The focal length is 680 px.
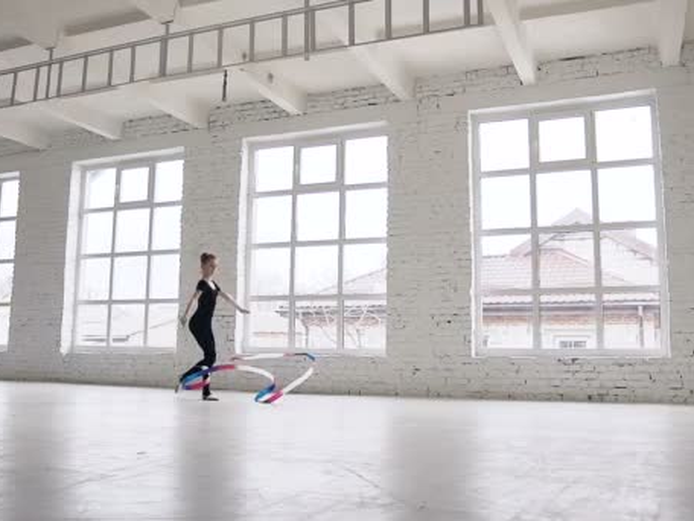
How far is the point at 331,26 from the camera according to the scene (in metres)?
6.36

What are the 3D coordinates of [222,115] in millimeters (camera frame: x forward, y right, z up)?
(9425, -1718, 2011)

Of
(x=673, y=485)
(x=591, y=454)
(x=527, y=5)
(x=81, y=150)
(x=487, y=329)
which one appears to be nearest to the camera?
(x=673, y=485)

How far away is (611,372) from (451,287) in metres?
1.91

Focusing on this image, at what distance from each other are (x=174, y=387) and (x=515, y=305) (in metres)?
4.46

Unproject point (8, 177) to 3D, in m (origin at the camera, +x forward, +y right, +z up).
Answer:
(11.22, -5.62, 1.38)

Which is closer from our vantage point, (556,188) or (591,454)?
(591,454)

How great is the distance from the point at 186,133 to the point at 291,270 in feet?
8.33

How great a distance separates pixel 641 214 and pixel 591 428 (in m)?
4.11

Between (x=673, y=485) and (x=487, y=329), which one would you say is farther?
(x=487, y=329)

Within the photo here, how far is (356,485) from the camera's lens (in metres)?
2.15

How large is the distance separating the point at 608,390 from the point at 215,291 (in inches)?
167

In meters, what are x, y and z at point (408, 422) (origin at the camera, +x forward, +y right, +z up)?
(4.46, 0.40, -1.05)

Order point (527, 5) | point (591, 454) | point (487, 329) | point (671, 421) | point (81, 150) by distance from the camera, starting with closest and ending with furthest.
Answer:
point (591, 454), point (671, 421), point (527, 5), point (487, 329), point (81, 150)

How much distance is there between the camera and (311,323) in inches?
350

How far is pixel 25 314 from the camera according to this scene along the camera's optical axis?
10.3 m

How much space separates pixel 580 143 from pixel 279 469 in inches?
258

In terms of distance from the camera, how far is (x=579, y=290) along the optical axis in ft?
25.2

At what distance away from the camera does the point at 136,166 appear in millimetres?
10259

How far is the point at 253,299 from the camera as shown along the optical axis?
9.20 m

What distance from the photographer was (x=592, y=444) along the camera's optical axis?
3.37 metres

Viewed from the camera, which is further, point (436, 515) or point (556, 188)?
point (556, 188)

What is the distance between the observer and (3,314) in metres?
10.9
